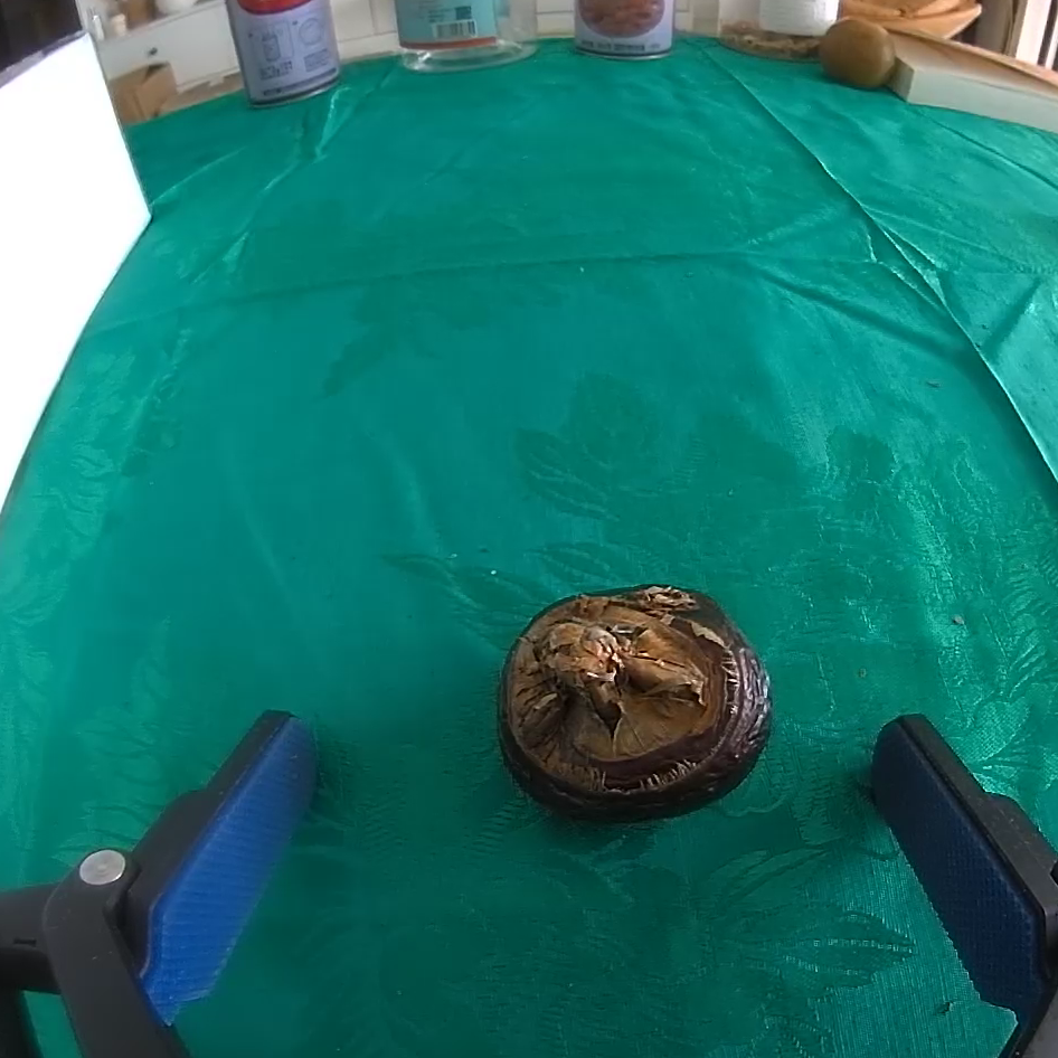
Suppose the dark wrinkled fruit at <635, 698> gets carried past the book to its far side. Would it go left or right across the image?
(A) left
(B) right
B
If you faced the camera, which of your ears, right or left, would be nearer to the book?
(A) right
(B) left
B
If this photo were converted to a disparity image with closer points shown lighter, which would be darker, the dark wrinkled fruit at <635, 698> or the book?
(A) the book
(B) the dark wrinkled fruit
A
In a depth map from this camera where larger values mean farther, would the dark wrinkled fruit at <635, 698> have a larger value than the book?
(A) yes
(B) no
B
